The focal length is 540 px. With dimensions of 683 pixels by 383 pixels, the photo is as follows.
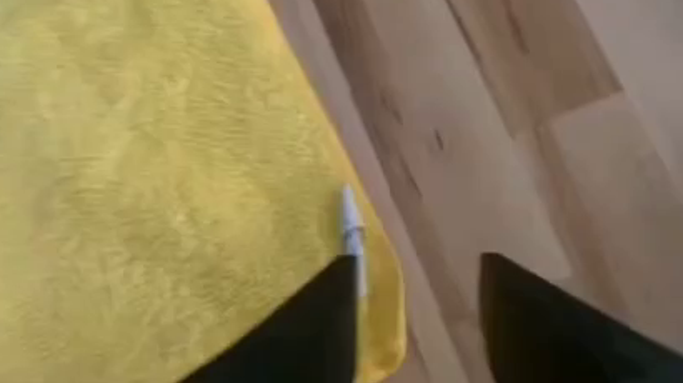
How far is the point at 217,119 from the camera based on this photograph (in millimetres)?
179

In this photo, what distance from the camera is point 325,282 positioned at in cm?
8.9

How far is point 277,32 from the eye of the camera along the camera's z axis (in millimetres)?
184

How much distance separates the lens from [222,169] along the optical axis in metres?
0.17

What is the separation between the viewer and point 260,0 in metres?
0.19

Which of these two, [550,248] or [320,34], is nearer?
[550,248]

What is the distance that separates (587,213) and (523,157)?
0.03 meters

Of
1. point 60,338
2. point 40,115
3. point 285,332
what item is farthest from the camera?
point 40,115

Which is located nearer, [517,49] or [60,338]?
[60,338]

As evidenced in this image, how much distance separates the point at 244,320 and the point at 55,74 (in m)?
0.10

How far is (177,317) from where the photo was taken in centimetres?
16.1

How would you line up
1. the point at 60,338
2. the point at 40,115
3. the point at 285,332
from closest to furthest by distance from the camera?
1. the point at 285,332
2. the point at 60,338
3. the point at 40,115

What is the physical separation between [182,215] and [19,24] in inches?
3.46

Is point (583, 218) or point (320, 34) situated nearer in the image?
point (583, 218)

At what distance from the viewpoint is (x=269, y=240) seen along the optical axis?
0.17 meters

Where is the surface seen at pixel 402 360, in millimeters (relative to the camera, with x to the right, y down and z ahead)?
(19, 51, 163)

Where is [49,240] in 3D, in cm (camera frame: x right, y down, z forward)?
(-9.0, 1.5, 17.0)

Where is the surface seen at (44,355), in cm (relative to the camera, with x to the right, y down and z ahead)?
(-8.7, 4.8, 16.2)

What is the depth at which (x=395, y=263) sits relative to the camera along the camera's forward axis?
0.17 m

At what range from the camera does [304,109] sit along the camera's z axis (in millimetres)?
178

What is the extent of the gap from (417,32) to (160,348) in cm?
13.2

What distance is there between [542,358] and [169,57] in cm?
15.7

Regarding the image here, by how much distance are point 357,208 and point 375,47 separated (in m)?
0.06
